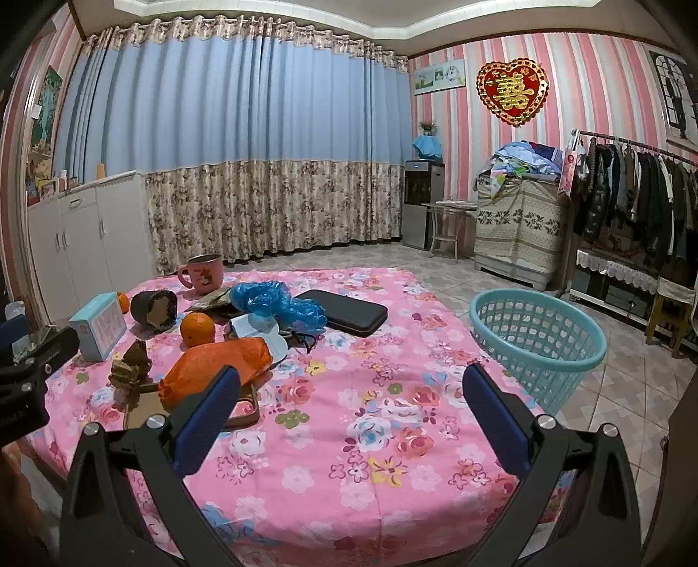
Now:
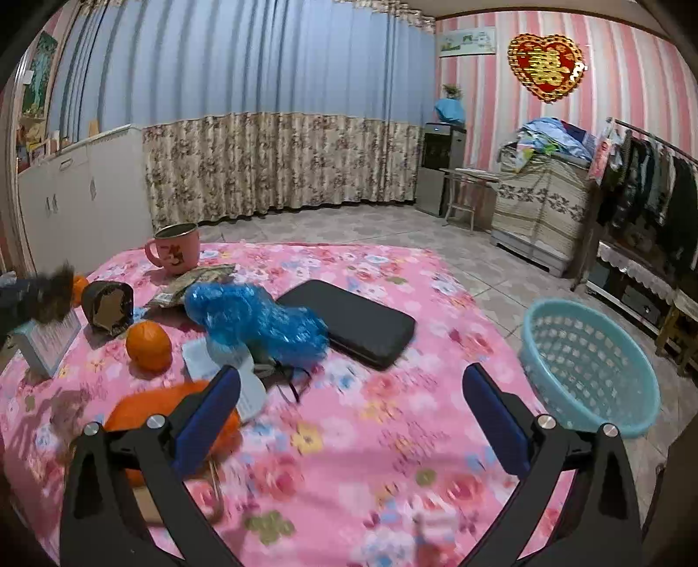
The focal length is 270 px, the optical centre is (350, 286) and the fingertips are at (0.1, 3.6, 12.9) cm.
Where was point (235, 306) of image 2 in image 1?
[268, 292]
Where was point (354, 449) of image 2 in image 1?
[347, 370]
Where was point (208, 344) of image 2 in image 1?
[249, 317]
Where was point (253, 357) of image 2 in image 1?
[278, 325]
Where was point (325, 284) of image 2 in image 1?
[322, 291]
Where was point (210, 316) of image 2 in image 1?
[251, 299]
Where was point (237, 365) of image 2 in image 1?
[268, 330]
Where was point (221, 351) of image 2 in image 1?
[258, 321]
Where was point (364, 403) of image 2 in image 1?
[352, 352]
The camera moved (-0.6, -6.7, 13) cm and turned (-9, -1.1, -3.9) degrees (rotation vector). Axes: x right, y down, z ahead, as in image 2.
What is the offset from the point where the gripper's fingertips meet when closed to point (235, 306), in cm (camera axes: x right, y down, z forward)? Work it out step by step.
In image 1: (268, 292)
Lens distortion: small
With the camera's turn undone = (268, 292) rotated by (9, 1.1, 3.9) degrees = (274, 244)
Disparity in y = 244 - 306 = -62 px
Pixels from centre = 244 - 286 = -42 px
Depth = (focal length * move down - pixels from centre * move ahead) / disparity = (270 * (-6.7) - (-42) * 13) / (-62) = (-1809 - (-546)) / (-62) = -1263 / (-62) = 20.4 cm
Right of the camera ≈ -9.3 cm
Down from the camera ≈ 1.6 cm
From the fingertips = (right, down, depth) - fingertips = (-9.3, 1.6, 20.4) - (0.1, 3.6, 12.9) = (-9.4, -2.0, 7.5) cm
Between the fingers? no
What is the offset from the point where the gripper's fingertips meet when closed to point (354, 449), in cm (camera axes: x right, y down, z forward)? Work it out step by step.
In image 1: (347, 370)
Lens distortion: too large to triangulate
Depth ≈ 16.6 cm
Right of the camera ≈ 0.3 cm
Down from the camera ≈ 11.6 cm
From the fingertips = (right, down, depth) - fingertips = (0.3, 11.6, 16.6) - (0.1, 3.6, 12.9) = (0.2, 8.0, 3.7) cm
Between the fingers? no
